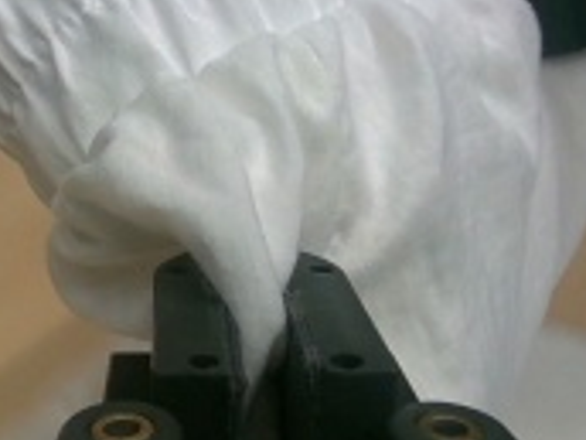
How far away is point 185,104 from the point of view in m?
0.106

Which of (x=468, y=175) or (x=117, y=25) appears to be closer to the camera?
(x=117, y=25)

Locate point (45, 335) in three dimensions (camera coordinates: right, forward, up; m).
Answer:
(-0.114, 0.326, -0.053)

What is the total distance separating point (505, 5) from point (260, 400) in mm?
116

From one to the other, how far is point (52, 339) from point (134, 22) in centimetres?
24.2

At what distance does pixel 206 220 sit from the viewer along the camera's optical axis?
0.316 ft

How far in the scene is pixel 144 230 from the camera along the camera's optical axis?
102mm

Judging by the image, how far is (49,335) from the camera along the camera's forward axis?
0.326m

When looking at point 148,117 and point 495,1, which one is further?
point 495,1

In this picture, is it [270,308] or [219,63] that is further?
[219,63]

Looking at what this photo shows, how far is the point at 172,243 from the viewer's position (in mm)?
105

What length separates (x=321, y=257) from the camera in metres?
0.113

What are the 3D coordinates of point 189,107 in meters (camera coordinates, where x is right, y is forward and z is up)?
(-0.015, 0.105, 0.016)

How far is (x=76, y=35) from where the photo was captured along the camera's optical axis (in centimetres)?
11.5

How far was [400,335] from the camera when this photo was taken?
129 mm

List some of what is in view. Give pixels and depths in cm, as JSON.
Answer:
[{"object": "white cloth", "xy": [338, 104], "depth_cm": 12.6}]

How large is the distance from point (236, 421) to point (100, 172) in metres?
0.039

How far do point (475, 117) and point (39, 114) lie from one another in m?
0.081
